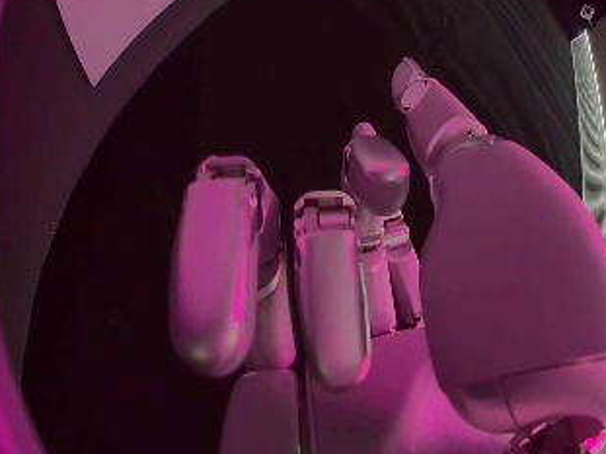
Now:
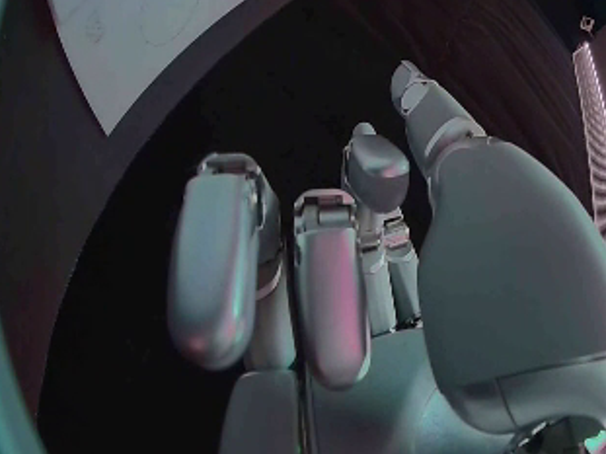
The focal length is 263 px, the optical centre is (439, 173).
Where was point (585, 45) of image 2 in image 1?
[584, 34]
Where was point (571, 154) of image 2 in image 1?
[564, 142]
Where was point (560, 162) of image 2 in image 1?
[553, 149]
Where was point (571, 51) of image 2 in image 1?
[570, 39]
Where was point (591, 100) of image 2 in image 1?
[586, 89]
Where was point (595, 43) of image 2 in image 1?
[594, 33]
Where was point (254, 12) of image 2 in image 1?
out of view
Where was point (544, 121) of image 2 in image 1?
[538, 105]
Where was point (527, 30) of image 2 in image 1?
[526, 12]
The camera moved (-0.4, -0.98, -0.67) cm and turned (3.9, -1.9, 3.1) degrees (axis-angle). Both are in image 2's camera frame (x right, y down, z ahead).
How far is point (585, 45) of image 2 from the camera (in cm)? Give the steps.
Match in image 1: (584, 34)
Lens distortion: too large to triangulate
Depth ≈ 275.1 cm
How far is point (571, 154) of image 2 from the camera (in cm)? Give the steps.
Match in image 1: (564, 142)
Lens distortion: too large to triangulate
Depth ≈ 162.2 cm
